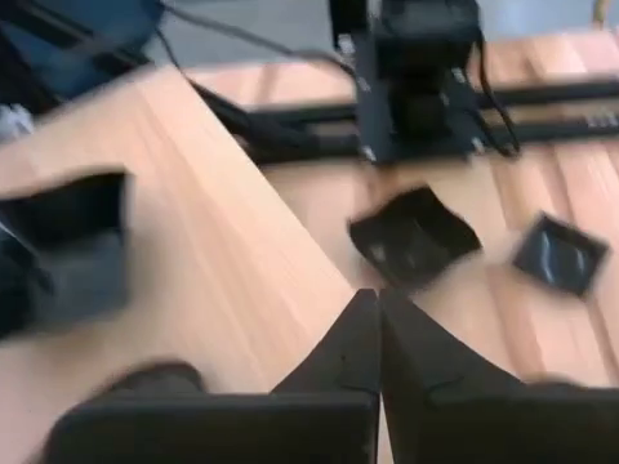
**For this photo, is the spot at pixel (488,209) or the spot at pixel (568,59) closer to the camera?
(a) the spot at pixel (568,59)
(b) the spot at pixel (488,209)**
b

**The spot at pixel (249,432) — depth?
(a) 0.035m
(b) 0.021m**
a

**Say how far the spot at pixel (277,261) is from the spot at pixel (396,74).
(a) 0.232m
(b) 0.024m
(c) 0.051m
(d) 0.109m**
a

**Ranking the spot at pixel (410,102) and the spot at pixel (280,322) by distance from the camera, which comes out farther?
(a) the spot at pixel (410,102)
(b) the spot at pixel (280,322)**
a

